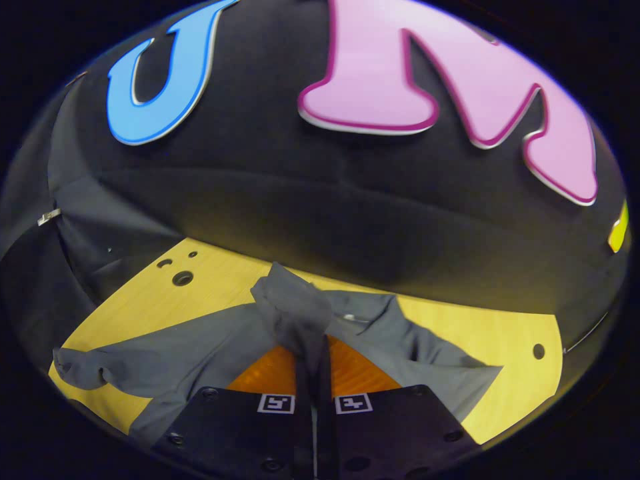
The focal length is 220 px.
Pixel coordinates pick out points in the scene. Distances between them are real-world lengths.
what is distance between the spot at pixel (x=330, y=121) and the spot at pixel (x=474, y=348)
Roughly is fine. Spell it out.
four hundred sixty-six millimetres

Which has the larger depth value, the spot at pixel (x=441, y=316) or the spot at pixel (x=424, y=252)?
the spot at pixel (x=441, y=316)

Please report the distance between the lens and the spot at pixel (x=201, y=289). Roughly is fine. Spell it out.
four hundred two millimetres

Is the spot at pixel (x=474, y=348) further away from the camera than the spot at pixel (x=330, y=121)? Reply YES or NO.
YES

